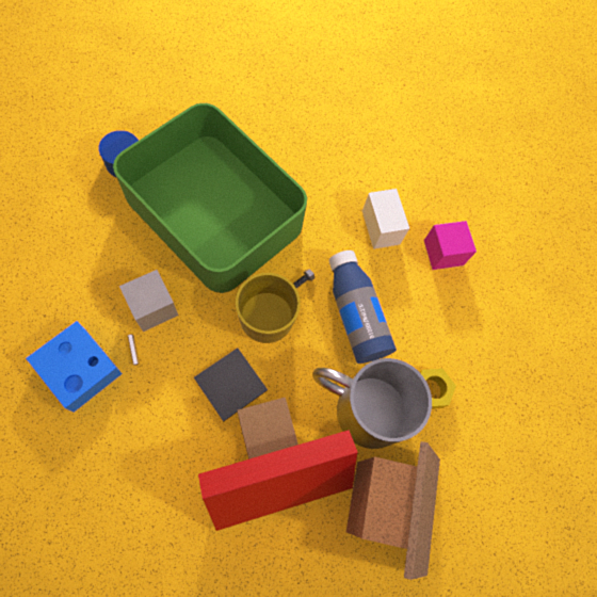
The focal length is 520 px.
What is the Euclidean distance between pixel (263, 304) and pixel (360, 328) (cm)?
11

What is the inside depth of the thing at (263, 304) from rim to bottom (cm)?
4

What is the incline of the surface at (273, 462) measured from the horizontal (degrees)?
22

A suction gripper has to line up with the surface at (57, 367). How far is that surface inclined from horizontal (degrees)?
0

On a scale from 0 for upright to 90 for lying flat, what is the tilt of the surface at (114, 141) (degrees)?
90

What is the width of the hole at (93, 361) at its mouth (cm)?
1

